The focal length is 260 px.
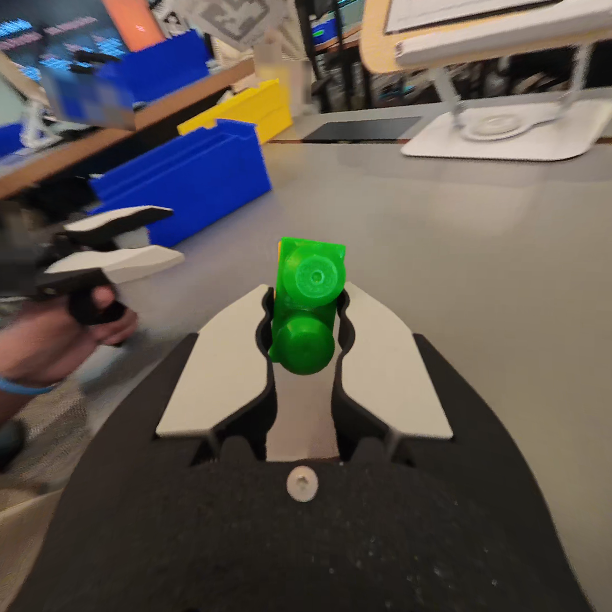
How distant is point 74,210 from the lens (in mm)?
754

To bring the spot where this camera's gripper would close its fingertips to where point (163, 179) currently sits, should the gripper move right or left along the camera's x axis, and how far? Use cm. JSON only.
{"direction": "left", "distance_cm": 20.8}

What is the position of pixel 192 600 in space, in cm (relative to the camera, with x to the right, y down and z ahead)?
(-1.6, 4.2, 3.7)

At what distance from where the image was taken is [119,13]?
105.45 inches

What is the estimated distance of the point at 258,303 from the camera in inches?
4.25

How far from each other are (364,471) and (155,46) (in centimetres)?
109.8

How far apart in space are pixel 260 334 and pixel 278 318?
2.9cm

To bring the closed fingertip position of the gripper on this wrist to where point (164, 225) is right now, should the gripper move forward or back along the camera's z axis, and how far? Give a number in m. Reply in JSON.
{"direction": "forward", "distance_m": 0.270}

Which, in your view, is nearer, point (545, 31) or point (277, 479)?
point (277, 479)

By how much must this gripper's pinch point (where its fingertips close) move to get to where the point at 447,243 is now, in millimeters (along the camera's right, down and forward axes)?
(148, -56, 124)

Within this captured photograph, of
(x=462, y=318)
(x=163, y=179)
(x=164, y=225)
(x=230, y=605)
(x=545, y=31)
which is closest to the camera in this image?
(x=230, y=605)

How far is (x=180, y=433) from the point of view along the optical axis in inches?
2.43

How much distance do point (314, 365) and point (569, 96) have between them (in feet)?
1.567

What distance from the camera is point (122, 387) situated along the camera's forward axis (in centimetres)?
26.3

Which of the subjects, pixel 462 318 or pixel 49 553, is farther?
pixel 462 318

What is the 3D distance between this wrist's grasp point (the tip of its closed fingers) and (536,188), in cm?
31.2

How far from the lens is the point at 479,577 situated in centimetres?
3.9

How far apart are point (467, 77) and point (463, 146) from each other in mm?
2474

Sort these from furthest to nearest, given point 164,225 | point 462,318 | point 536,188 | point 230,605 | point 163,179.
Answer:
1. point 164,225
2. point 163,179
3. point 536,188
4. point 462,318
5. point 230,605

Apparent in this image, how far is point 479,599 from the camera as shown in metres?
0.037

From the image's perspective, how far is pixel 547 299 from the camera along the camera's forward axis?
19.9cm

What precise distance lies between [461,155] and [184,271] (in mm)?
430

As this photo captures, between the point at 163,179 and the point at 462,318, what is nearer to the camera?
the point at 462,318

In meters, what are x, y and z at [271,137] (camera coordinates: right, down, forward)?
(-0.094, -0.462, 0.704)

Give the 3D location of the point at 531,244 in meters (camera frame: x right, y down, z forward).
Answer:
(0.207, -0.057, 0.236)

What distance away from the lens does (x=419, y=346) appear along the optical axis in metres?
0.087

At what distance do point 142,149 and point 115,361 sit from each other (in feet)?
2.143
